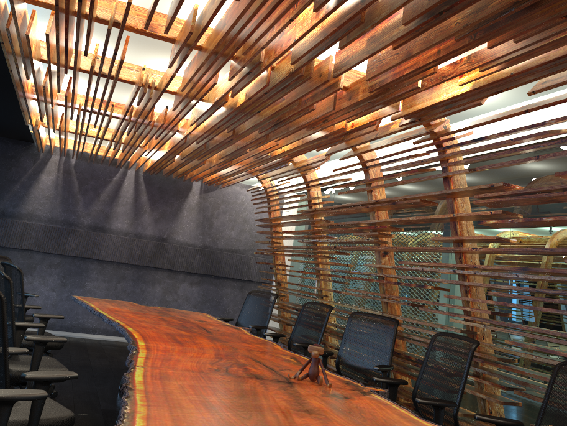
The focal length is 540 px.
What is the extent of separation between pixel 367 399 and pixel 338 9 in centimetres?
239

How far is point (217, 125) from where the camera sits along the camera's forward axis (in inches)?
234

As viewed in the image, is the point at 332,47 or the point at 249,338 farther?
the point at 249,338

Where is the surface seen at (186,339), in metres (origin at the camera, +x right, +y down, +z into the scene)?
(-0.86, 1.10, 5.08)

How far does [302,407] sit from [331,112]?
2593 millimetres

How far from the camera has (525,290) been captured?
4.04 meters

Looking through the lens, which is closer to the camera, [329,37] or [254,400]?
[254,400]

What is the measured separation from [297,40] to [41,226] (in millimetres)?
7518

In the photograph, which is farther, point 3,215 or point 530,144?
point 3,215

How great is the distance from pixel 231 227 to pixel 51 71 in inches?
244

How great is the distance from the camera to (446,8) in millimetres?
2680

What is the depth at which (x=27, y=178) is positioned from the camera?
938 cm

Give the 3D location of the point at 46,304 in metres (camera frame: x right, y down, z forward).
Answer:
(-3.94, 1.49, 9.46)

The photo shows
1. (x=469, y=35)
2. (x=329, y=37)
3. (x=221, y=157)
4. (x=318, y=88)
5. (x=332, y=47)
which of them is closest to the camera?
(x=469, y=35)

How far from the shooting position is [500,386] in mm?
4432

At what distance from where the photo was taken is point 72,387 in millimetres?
6333

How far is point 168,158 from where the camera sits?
8.32 metres

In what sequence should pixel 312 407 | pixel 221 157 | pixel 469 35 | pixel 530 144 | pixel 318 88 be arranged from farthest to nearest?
pixel 221 157
pixel 530 144
pixel 318 88
pixel 312 407
pixel 469 35

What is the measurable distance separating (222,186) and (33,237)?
11.0 feet

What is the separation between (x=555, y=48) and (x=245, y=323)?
5726mm

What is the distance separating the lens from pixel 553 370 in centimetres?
359

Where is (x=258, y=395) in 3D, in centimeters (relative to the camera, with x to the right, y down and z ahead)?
(-14, 100, 325)

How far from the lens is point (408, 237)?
738 centimetres
